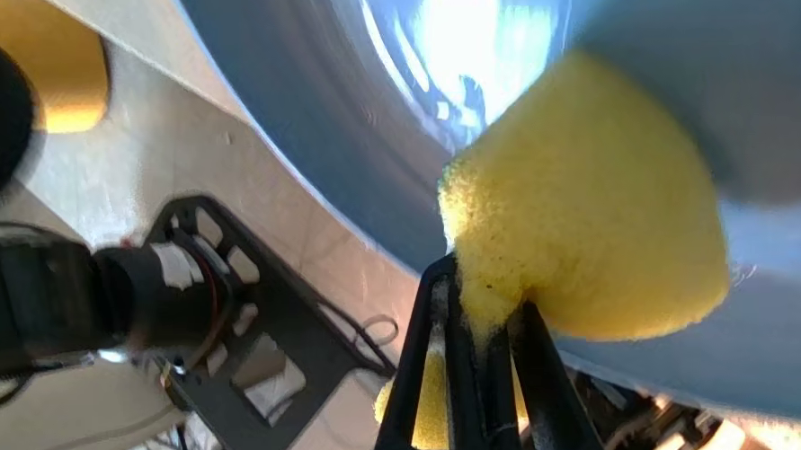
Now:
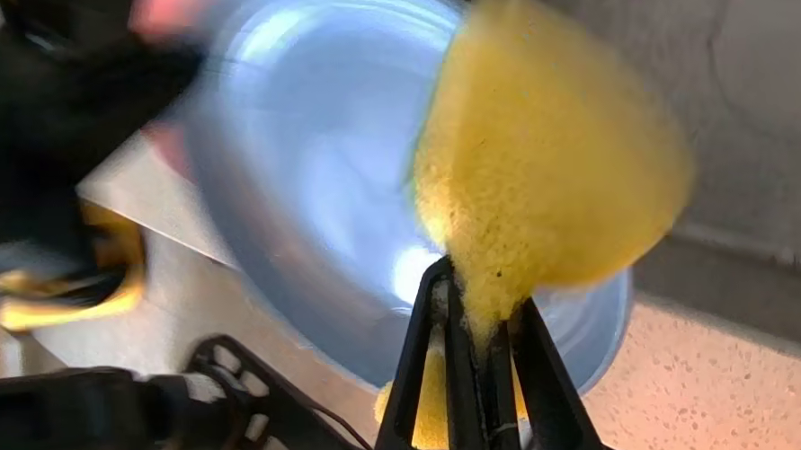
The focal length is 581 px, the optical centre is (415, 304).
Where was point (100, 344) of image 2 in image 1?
[57, 164]
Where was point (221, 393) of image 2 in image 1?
[199, 276]
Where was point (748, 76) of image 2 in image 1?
out of view
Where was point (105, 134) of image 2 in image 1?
out of view
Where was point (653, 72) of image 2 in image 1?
out of view
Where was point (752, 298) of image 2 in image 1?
out of view
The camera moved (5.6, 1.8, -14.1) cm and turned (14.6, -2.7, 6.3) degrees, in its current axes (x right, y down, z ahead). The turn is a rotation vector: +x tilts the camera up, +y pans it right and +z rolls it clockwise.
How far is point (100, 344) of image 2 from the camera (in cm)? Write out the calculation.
Match in image 1: (57, 164)
Lens distortion: small
Corrected for the turn = (57, 164) rotated by (-14.6, 2.7, -6.3) degrees = (96, 353)
Parallax in y = 353 - 344 = 9 px, too small to triangulate
Depth ~ 254.1 cm
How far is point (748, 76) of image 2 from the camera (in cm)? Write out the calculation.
Match in image 1: out of view, so can't triangulate
Depth ~ 47.3 cm
